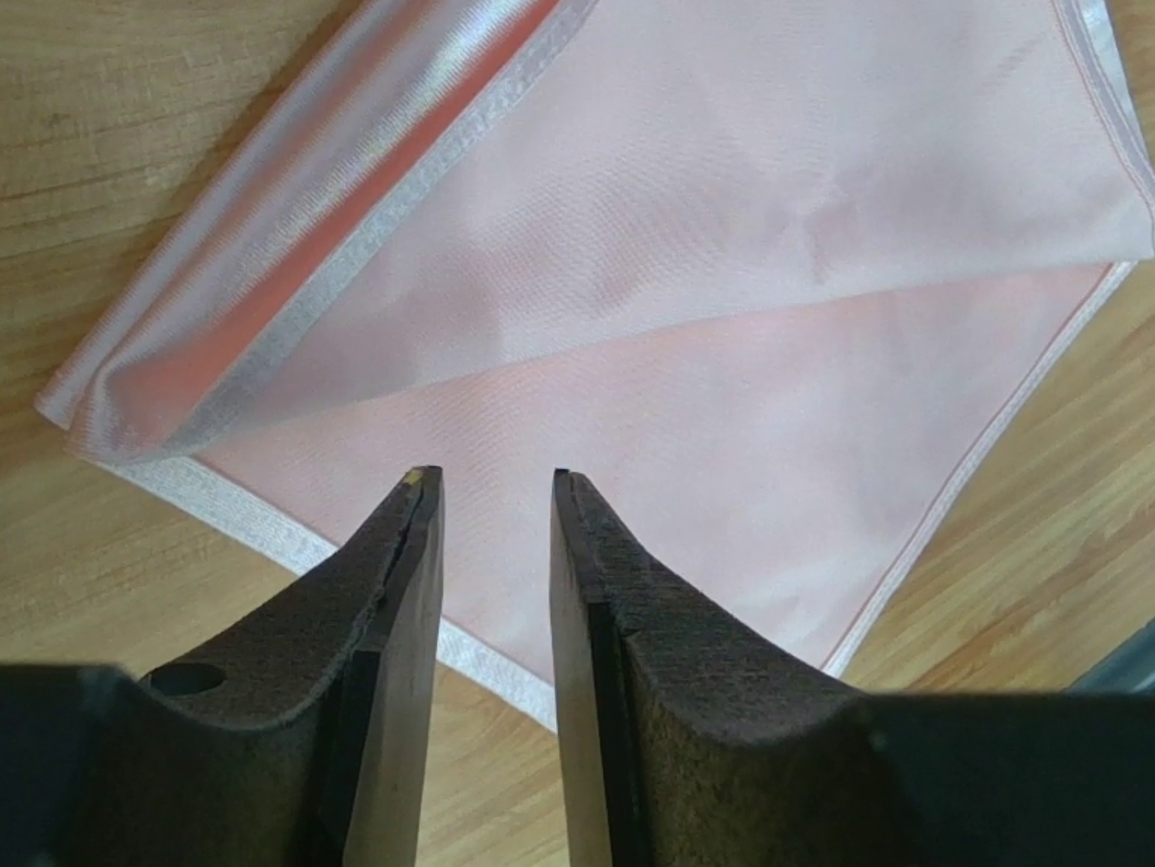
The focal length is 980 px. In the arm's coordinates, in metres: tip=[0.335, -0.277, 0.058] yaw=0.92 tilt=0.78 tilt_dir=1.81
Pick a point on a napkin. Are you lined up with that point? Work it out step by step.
Napkin: at (792, 181)
Where the gripper would land, going straight down: (364, 405)
Offset right in the image ≈ 0.112 m
Offset up in the image ≈ 0.038 m
Image right, in the arm's axes = (cos(yaw), sin(yaw)) = (cos(0.92), sin(0.92)) = (0.606, 0.796)
Image up, in the arm's axes = (-sin(yaw), cos(yaw)) = (-0.796, 0.606)
Move = offset right × image right + offset up × image up = 0.112 × (0.606, 0.796) + 0.038 × (-0.796, 0.606) = (0.038, 0.112) m
Goal = tip + move = (0.335, -0.277) + (0.038, 0.112) = (0.373, -0.165) m
Length of the move = √(0.038² + 0.112²) = 0.118 m
Lined up (within 0.02 m)? 0.118 ≥ 0.02, so no
